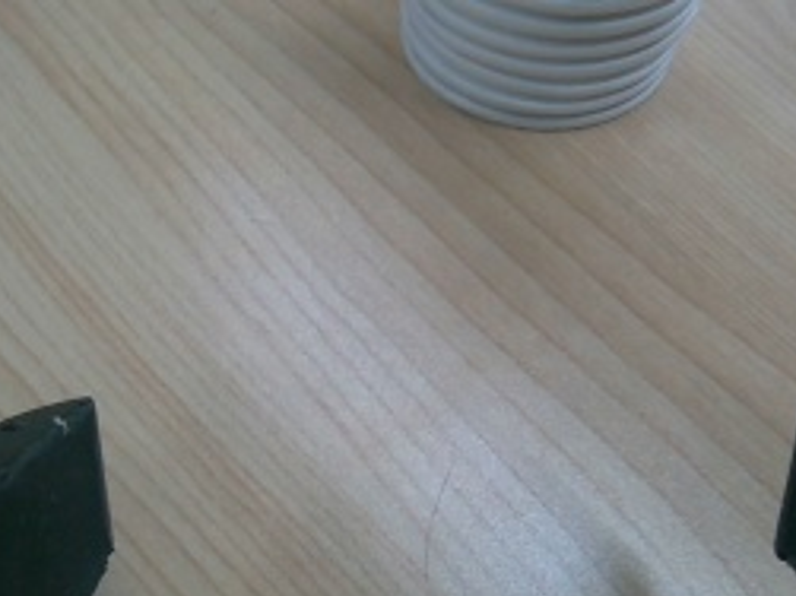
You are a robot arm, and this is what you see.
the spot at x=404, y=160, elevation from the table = 0 mm
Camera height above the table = 124 mm
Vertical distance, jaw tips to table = 21 mm
